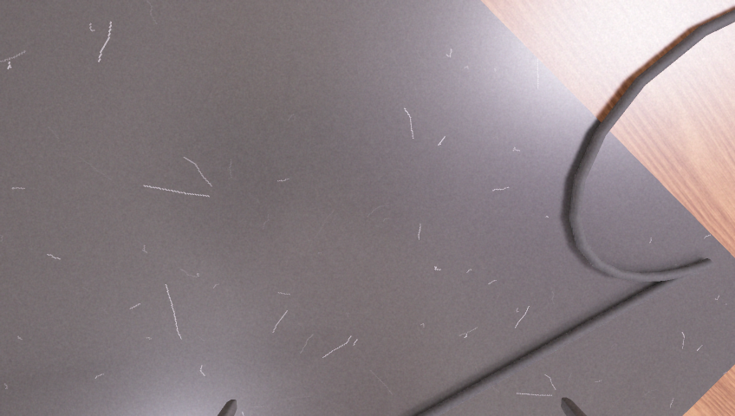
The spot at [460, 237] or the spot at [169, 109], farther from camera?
It would be the spot at [460, 237].
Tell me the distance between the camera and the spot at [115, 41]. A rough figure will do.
Around 0.13 m.
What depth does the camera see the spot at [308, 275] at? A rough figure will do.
Roughly 0.18 m from the viewpoint.
